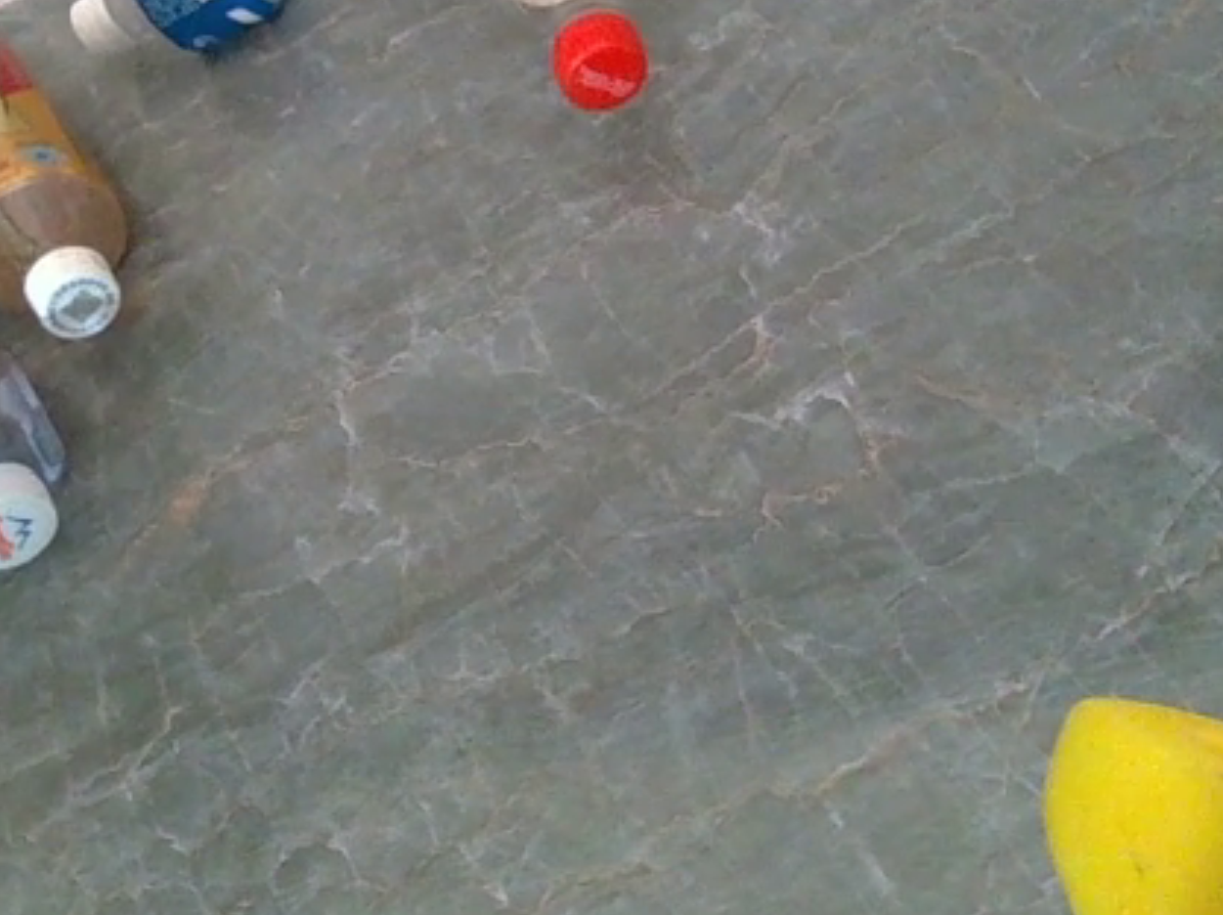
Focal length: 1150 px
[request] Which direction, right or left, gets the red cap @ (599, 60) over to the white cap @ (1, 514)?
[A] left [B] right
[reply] [A]
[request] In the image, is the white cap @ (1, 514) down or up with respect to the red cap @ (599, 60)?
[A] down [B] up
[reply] [A]
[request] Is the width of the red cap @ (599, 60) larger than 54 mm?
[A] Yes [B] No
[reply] [B]
